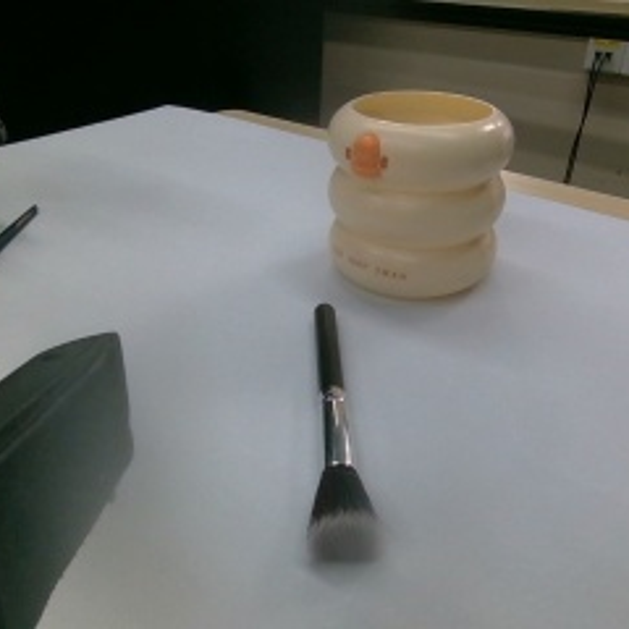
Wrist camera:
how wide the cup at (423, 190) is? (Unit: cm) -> Best guess: 9.5 cm.
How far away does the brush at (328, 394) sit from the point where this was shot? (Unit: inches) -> It's about 9.7 in away.
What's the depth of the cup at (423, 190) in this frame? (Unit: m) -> Close to 0.289 m.
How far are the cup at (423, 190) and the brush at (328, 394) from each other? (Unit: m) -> Roughly 0.116 m.
